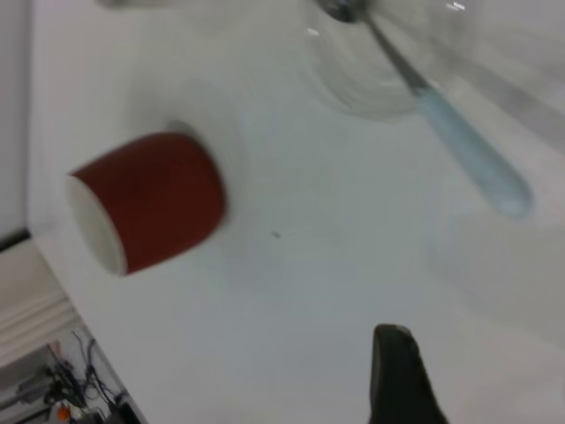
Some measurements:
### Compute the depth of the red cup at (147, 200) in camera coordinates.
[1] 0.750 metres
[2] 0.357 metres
[2] 0.357 metres

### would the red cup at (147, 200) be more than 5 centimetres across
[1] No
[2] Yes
[2] Yes

